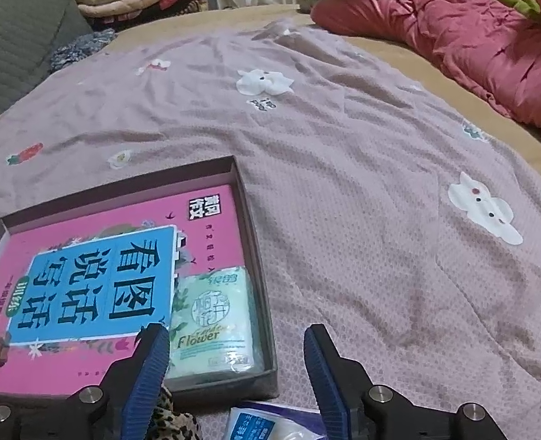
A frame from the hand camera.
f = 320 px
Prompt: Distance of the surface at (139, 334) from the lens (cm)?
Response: 20.7

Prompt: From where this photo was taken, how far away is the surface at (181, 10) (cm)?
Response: 151.6

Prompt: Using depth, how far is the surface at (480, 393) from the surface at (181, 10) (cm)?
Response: 197.8

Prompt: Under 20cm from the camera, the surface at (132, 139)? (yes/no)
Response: No

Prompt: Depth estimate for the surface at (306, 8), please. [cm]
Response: 114.8

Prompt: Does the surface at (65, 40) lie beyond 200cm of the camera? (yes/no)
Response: No

